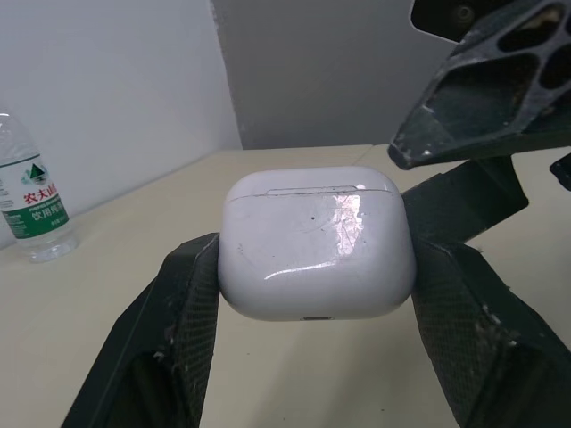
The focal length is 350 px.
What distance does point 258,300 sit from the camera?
82mm

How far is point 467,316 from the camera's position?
0.06 meters

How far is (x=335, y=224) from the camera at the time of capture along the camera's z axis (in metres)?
0.09

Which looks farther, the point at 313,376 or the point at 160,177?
the point at 160,177

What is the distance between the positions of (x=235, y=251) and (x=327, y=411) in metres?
0.12

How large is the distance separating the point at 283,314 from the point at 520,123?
0.203 ft

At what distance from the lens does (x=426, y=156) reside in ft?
0.21

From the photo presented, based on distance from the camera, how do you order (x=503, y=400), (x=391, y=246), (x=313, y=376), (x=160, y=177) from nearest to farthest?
(x=503, y=400)
(x=391, y=246)
(x=313, y=376)
(x=160, y=177)

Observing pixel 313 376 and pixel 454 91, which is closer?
pixel 454 91

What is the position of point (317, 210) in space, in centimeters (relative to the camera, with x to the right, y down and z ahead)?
(0.8, -0.1, 8.9)

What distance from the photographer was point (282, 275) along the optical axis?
8.0 cm

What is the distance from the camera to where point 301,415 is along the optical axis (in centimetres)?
17.1

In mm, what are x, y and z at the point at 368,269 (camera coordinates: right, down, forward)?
(18, 13, 79)

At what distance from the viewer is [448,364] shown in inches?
2.79

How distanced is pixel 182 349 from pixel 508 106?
7.3 cm

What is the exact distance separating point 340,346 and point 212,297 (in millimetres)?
142

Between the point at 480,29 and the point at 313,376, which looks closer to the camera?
the point at 480,29

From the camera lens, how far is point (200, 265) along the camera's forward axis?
0.08 metres

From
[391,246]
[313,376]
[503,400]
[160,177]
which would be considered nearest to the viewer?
[503,400]

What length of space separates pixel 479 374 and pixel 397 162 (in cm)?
4.0

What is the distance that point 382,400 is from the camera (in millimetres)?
169

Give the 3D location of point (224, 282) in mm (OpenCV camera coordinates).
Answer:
(-15, 17, 87)

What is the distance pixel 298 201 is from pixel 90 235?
463 mm
